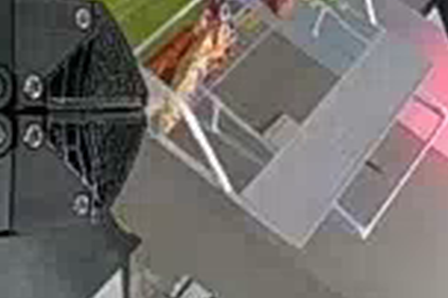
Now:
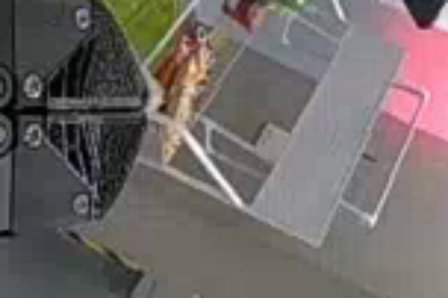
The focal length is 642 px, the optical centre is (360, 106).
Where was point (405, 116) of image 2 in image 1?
[421, 132]
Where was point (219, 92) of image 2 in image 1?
[233, 72]
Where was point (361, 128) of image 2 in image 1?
[372, 135]
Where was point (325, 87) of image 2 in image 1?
[343, 86]
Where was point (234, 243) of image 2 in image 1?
[223, 227]
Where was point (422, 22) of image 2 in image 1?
out of view
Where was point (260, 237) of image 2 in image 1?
[250, 227]
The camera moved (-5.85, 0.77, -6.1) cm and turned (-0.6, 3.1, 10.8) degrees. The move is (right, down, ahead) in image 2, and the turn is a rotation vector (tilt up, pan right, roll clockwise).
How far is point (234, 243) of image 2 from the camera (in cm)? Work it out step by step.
Same point in image 1: (223, 227)
Lens distortion: small
Corrected for the turn = (223, 227) rotated by (0.6, -3.1, -10.8) degrees = (212, 249)
Shift in x = 212 − 234 = -22 px
Pixels from centre = 212 − 360 = -148 px
Depth = (focal length × move right − pixels from centre × move ahead) ÷ shift = (642 × (-5.85) − (-148) × (-6.1)) ÷ (-22) = (-3755.7 − 902.8) ÷ (-22) = -4658.5 ÷ (-22) = 211.8 cm
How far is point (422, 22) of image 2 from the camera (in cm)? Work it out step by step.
Same point in image 1: out of view, so can't triangulate
Estimated depth ≈ 223.8 cm
